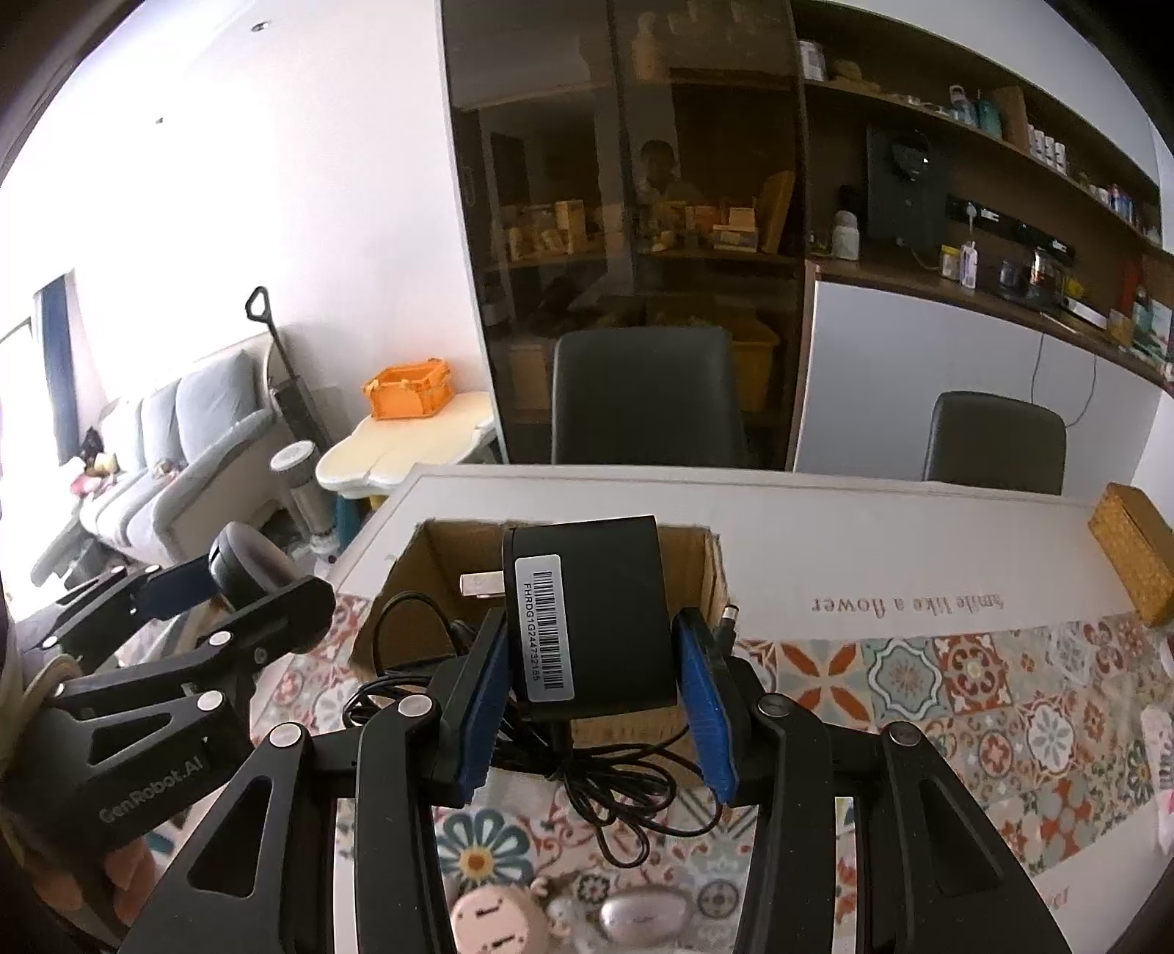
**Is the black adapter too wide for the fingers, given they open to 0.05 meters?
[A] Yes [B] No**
[B]

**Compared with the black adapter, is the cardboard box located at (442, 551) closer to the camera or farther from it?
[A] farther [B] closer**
[A]

